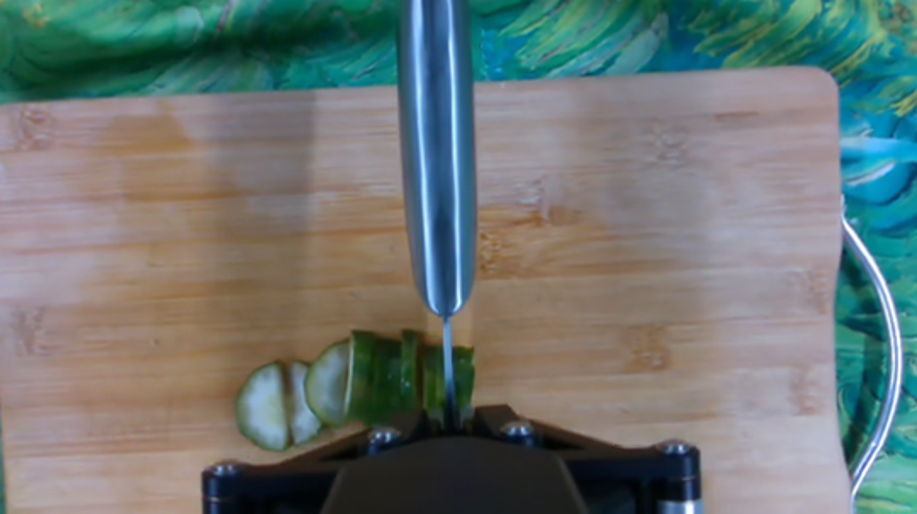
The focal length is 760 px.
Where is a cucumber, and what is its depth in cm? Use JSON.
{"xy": [260, 397], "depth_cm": 29.7}
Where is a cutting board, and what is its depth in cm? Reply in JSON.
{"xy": [197, 231], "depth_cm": 30.1}
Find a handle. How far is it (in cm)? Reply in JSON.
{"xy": [861, 465], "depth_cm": 31.8}
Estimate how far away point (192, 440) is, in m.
0.304
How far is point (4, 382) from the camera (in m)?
0.302
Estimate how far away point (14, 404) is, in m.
0.303
